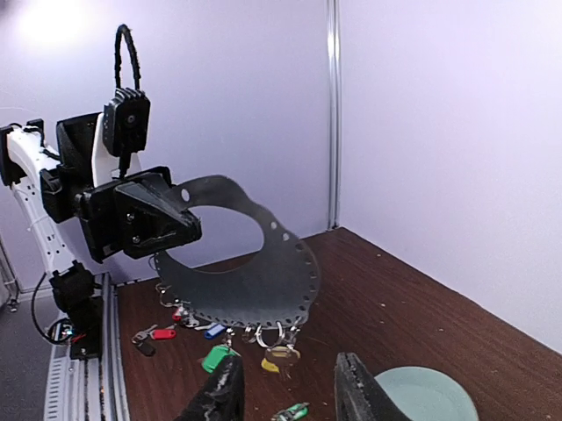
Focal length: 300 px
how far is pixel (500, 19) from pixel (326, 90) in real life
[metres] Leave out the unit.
0.549

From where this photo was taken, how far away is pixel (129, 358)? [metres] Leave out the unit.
0.448

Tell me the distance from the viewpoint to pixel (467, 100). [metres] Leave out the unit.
0.501

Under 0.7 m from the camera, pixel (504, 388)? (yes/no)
yes

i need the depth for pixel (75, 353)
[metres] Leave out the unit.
0.422

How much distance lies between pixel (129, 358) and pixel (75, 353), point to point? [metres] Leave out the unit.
0.114

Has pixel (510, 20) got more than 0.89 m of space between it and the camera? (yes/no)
no

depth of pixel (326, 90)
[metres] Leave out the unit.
0.852

